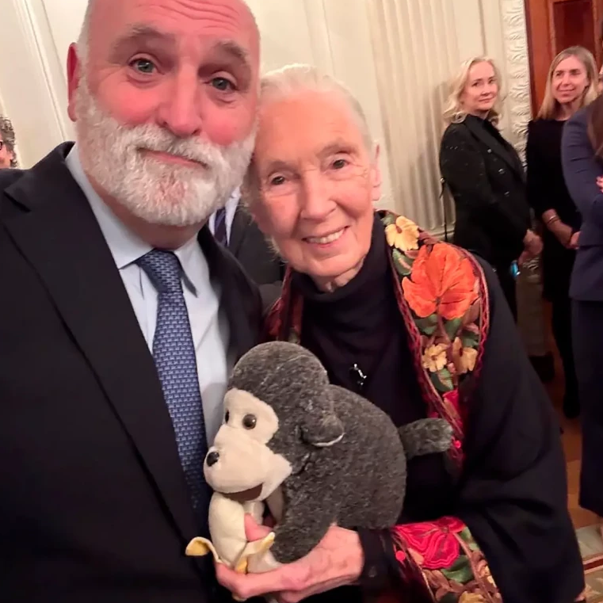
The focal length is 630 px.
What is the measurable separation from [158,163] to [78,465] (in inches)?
16.6

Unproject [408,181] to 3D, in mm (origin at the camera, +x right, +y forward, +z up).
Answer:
(549, 3245, 614)

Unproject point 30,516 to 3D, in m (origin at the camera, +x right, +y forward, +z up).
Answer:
(-0.33, 0.78, -0.27)

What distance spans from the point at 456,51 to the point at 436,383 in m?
2.68

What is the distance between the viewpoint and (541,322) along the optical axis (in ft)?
11.6

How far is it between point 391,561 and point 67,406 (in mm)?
485

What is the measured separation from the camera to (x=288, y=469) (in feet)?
2.46

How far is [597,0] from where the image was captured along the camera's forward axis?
3.40 metres

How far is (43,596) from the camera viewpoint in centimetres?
79

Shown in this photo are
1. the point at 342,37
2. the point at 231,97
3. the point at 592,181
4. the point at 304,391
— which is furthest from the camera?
the point at 342,37

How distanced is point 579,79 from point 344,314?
8.45 ft

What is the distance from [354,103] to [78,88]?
431mm

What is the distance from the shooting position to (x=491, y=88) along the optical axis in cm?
298

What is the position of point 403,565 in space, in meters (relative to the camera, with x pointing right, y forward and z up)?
(0.14, 0.88, -0.37)

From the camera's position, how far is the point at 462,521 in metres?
0.95

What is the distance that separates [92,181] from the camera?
0.94 m

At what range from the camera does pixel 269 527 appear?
2.60 ft

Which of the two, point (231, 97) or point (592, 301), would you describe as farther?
point (592, 301)

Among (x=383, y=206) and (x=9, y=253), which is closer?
(x=9, y=253)

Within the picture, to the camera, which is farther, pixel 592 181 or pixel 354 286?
pixel 592 181

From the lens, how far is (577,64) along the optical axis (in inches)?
117

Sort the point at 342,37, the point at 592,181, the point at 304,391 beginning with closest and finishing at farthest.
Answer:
1. the point at 304,391
2. the point at 592,181
3. the point at 342,37

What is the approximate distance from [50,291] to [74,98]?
13.6 inches
